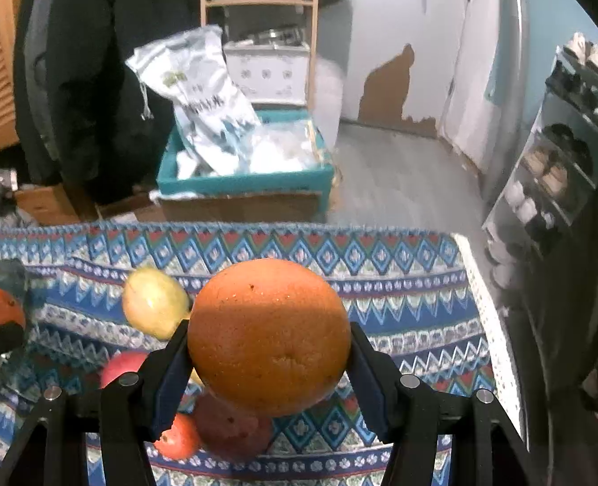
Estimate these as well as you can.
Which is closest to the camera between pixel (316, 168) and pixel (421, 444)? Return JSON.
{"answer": "pixel (421, 444)"}
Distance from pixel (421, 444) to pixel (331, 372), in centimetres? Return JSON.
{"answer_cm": 4.4}
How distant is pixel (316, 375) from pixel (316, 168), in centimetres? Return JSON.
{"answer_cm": 48.3}
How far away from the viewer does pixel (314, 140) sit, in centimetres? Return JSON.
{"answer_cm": 48.3}
